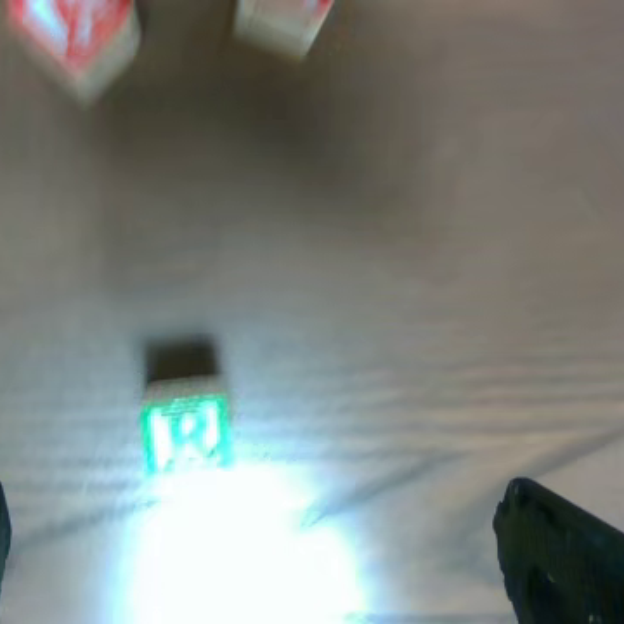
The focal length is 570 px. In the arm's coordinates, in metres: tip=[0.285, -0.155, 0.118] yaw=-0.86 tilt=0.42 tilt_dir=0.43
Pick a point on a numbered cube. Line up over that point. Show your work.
Numbered cube: pixel (184, 413)
Going straight down, the gripper lands at: (210, 392)
Gap right in the image ≈ -0.009 m
Gap up in the image ≈ -0.006 m
Image right, in the arm's axes = (cos(yaw), sin(yaw)) = (cos(-0.86), sin(-0.86)) = (0.652, -0.758)
Image up, in the arm's axes = (-sin(yaw), cos(yaw)) = (0.758, 0.652)
Move = gap right * image right + gap up * image up = -0.009 * (0.652, -0.758) + (-0.006) * (0.758, 0.652) = (-0.010, 0.003) m
Target = tip + move = (0.285, -0.155) + (-0.010, 0.003) = (0.275, -0.152) m
Distance to move = sqrt((-0.010)^2 + 0.003^2) = 0.010 m
Lined up before moving (within 0.02 m)? 0.010 < 0.02, so yes
